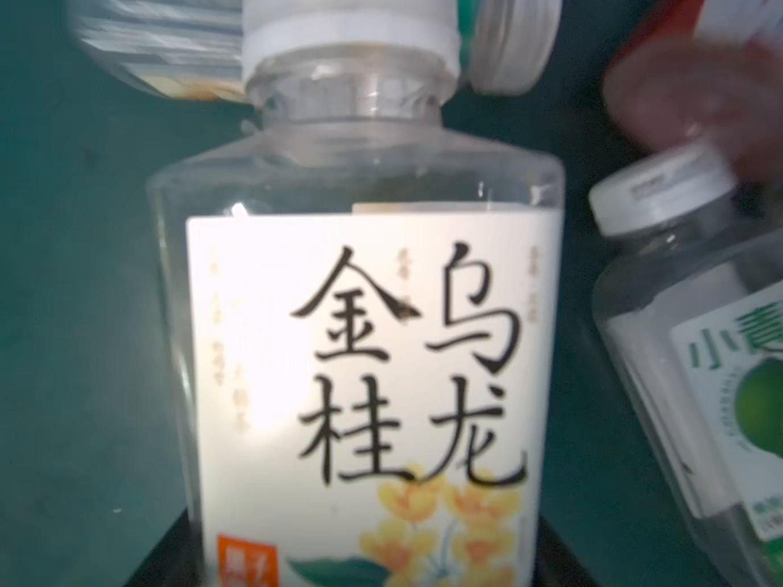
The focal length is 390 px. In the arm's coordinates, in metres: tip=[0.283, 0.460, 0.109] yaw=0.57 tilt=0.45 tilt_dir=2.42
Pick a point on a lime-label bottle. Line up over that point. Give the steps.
Lime-label bottle: pixel (759, 396)
Going straight down, the gripper lands at: (344, 490)
Offset right in the image ~ 0.129 m
Offset up in the image ~ 0.011 m
Image right, in the arm's axes = (cos(yaw), sin(yaw)) = (cos(0.57), sin(0.57)) = (0.842, 0.540)
Image up, in the arm's axes = (-sin(yaw), cos(yaw)) = (-0.540, 0.842)
Move = offset right * image right + offset up * image up = 0.129 * (0.842, 0.540) + 0.011 * (-0.540, 0.842) = (0.103, 0.079) m
Goal = tip + move = (0.283, 0.460) + (0.103, 0.079) = (0.386, 0.539) m
Distance to move = sqrt(0.103**2 + 0.079**2) = 0.130 m
Lined up already (within 0.02 m)? 0.130 >= 0.02, so no
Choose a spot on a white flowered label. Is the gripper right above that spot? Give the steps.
White flowered label: pixel (362, 368)
Going straight down, the gripper lands at: (344, 490)
Offset right in the image ~ 0.007 m
Offset up in the image ~ 0.037 m
Image right, in the arm's axes = (cos(yaw), sin(yaw)) = (cos(0.57), sin(0.57)) = (0.842, 0.540)
Image up, in the arm's axes = (-sin(yaw), cos(yaw)) = (-0.540, 0.842)
Move = offset right * image right + offset up * image up = 0.007 * (0.842, 0.540) + 0.037 * (-0.540, 0.842) = (-0.014, 0.035) m
Goal = tip + move = (0.283, 0.460) + (-0.014, 0.035) = (0.269, 0.495) m
Distance to move = sqrt((-0.014)**2 + 0.035**2) = 0.038 m
Lined up (within 0.02 m)? 0.038 >= 0.02, so no
